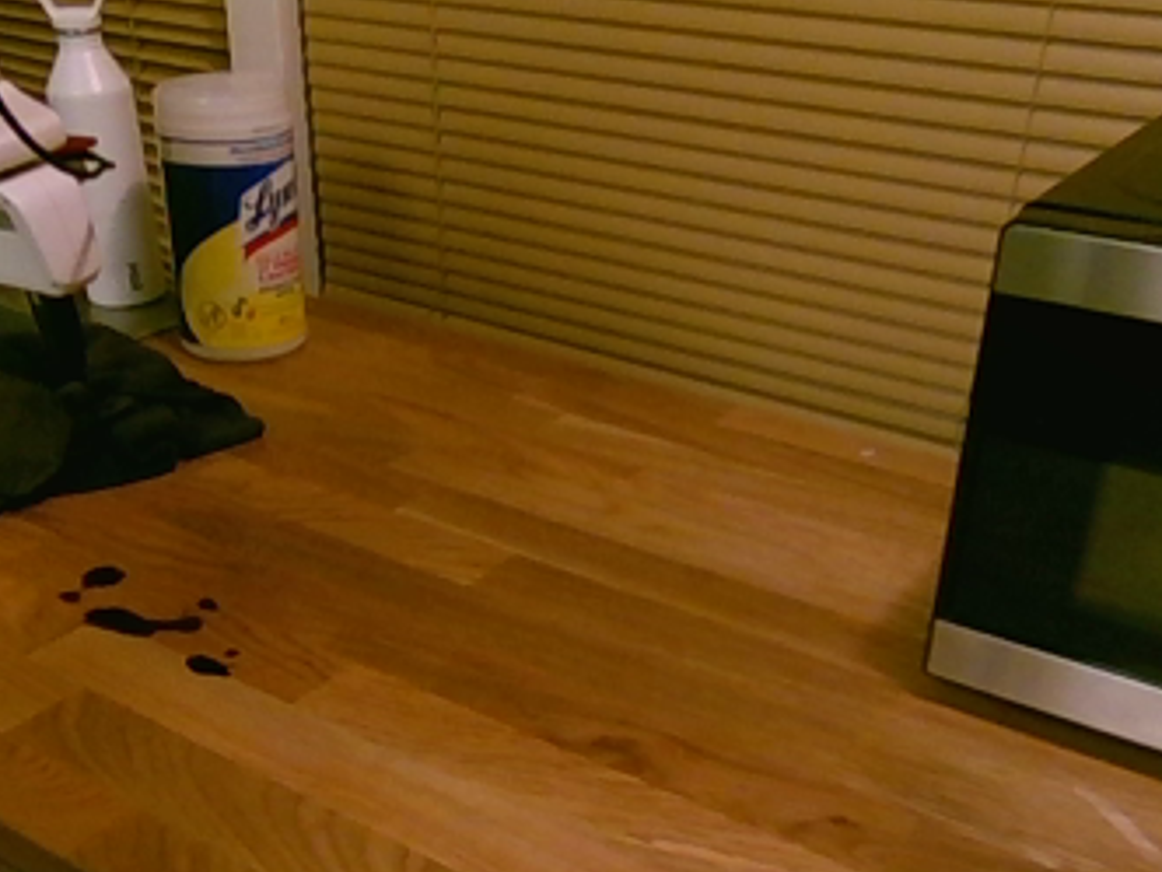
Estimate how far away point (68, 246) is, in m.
0.845
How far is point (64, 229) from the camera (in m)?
0.841
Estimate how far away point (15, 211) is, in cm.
82.1
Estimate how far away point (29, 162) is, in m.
0.825
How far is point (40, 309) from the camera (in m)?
0.887
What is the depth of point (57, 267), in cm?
84.3
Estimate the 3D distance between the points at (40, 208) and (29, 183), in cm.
1.5
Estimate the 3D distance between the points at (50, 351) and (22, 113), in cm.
14.9
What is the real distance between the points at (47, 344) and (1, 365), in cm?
10.2
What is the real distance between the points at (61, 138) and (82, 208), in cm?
4.2
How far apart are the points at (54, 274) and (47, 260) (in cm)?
0.9
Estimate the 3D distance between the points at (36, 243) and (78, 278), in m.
0.034
